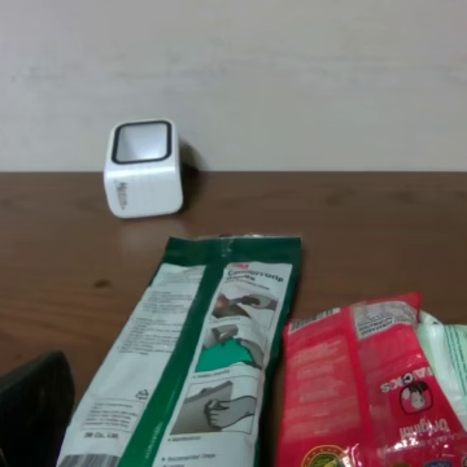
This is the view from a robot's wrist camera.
Question: sideways move needed to align with the barcode at (300, 323)? Use centimeters.
Answer: Close to 1.5cm right.

Question: What is the distance that the fingertips are from the packet at (167, 413)? Use centimeters.
Answer: Estimated at 19.5cm.

Question: find the forward offset of the barcode at (300, 323) from the fingertips along the tool axis
Use centimeters.
Answer: Approx. 18.4cm.

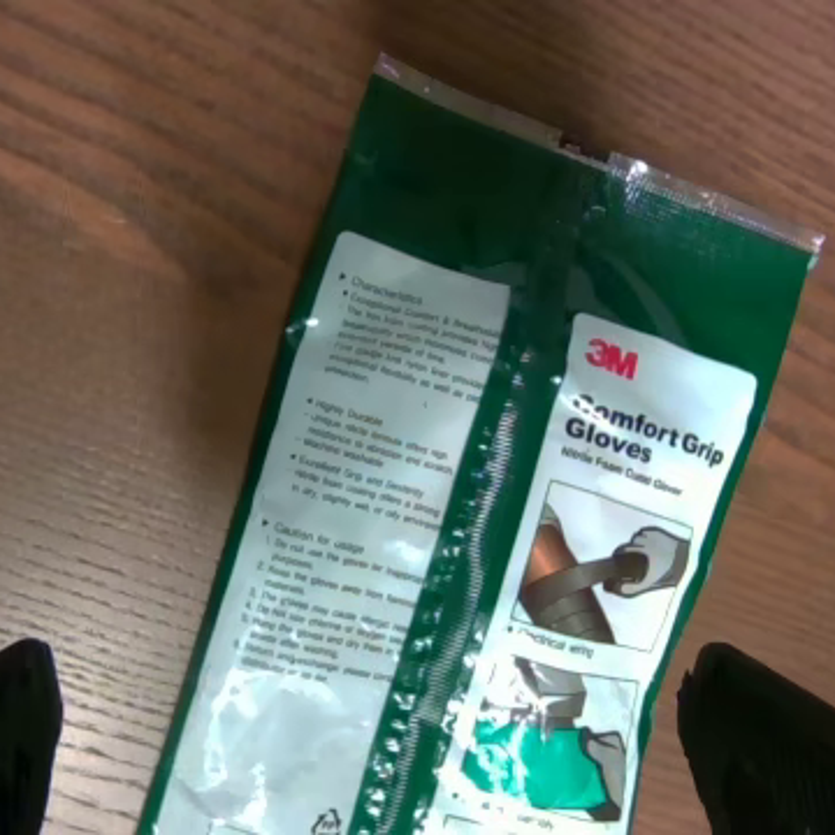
Question: sideways move needed to align with the packet at (548, 300)? Use centimeters.
Answer: Close to 5.1cm right.

Question: find the forward offset of the packet at (548, 300) from the fingertips along the tool axis
Use centimeters.
Answer: Approx. 13.1cm.

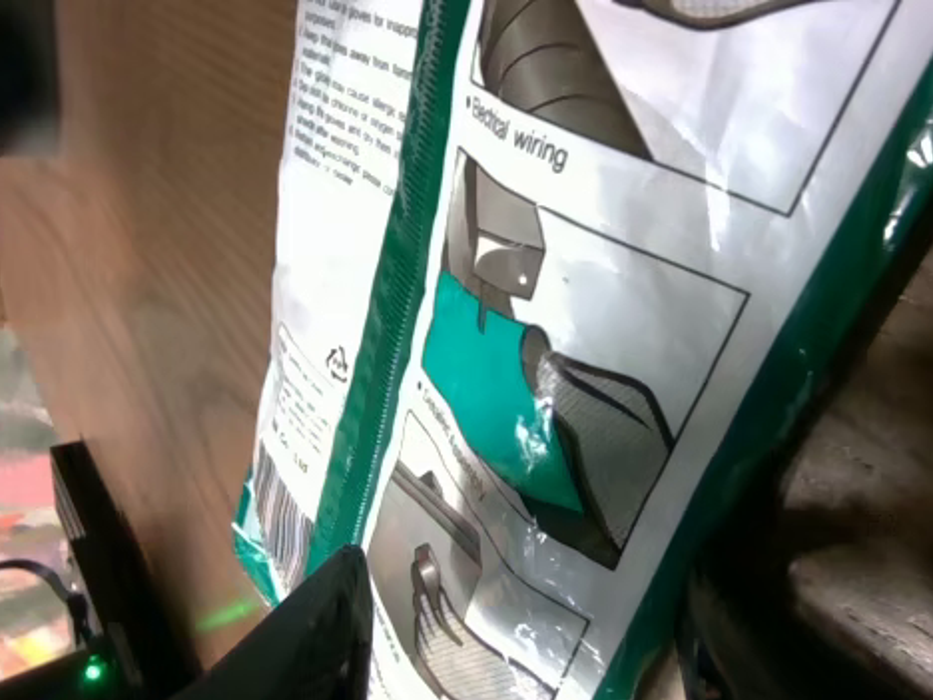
Question: sideways move needed to align with the barcode at (286, 525)? Use centimeters.
Answer: Close to 5.5cm left.

Question: find the forward offset of the barcode at (286, 525) from the fingertips along the tool axis
Use centimeters.
Answer: Approx. 5.6cm.

